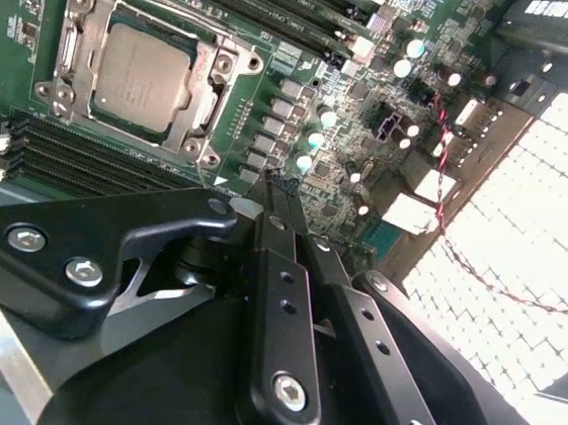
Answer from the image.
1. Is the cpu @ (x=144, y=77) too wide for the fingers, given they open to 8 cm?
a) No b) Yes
a)
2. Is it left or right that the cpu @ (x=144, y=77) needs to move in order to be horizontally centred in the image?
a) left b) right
b)
